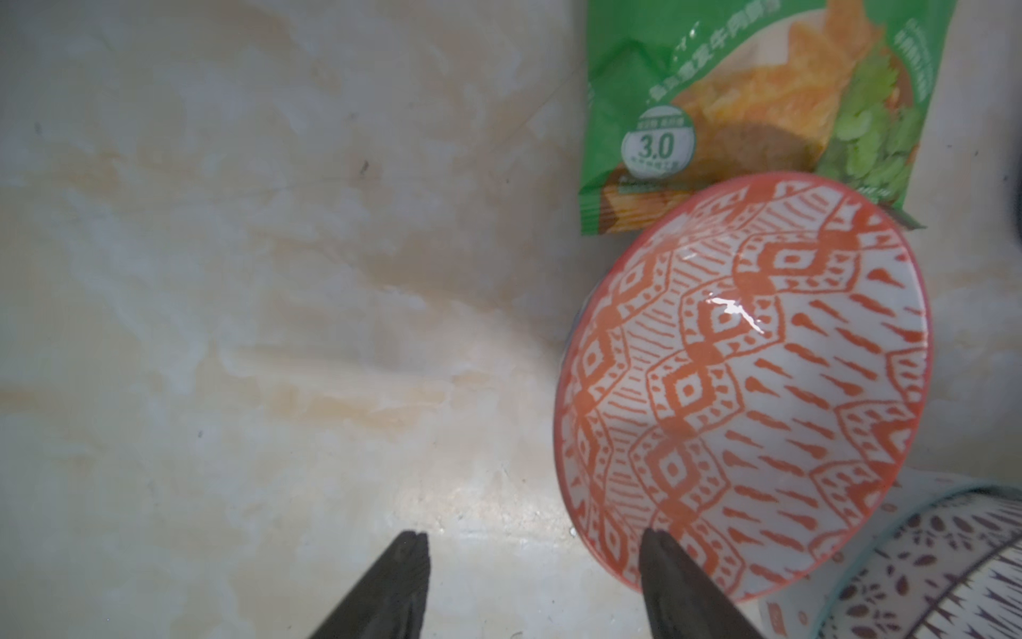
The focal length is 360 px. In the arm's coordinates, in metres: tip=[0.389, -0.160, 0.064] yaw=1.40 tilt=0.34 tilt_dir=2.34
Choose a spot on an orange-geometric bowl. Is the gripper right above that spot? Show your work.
Orange-geometric bowl: pixel (743, 384)
Going straight down, the gripper lands at: (493, 442)
Offset right in the picture ~ 0.095 m
Offset up in the picture ~ 0.022 m
Picture right, in the arm's axes = (cos(yaw), sin(yaw)) = (cos(1.40), sin(1.40)) = (0.170, 0.985)
Picture up, in the arm's axes = (-sin(yaw), cos(yaw)) = (-0.985, 0.170)
Move = offset right * picture right + offset up * picture up = 0.095 * (0.170, 0.985) + 0.022 * (-0.985, 0.170) = (-0.006, 0.097) m
New position = tip + move = (0.389, -0.160) + (-0.006, 0.097) = (0.383, -0.063) m
Distance to move = sqrt((-0.006)**2 + 0.097**2) = 0.097 m
Lined up (within 0.02 m)? 0.097 >= 0.02, so no
